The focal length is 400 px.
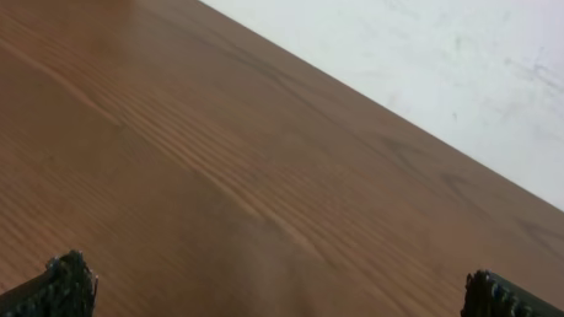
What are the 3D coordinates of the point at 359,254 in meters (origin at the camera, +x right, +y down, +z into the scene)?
(0.067, 0.083, 0.348)

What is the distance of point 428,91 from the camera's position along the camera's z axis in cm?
57.4

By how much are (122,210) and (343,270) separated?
0.586 ft

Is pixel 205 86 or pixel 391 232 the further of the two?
pixel 205 86

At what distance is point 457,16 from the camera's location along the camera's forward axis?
0.518 metres

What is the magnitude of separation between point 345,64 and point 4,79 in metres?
0.436

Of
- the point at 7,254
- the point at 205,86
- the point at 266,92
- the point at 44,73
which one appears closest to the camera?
the point at 7,254

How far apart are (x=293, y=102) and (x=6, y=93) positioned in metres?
0.306

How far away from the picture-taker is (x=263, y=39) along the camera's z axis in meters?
0.630

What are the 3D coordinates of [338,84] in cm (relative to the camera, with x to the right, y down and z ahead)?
(8.6, -11.4, 61.0)

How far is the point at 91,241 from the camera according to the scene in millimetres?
262

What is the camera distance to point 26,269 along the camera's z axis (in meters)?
0.233

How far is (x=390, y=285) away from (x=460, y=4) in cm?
38.0

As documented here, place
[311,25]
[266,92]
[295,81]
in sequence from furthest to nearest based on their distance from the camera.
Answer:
[311,25] → [295,81] → [266,92]

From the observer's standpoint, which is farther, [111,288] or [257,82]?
[257,82]

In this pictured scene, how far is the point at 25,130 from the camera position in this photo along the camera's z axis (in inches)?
12.22

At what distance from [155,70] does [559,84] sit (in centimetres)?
50.0

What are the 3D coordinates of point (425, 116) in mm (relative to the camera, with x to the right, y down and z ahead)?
(213, -63, 592)

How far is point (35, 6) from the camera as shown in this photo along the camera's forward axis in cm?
45.1

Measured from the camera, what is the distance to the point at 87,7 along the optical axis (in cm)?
49.6

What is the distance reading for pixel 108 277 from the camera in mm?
249

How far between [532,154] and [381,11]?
0.949ft

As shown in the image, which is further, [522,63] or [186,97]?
[522,63]
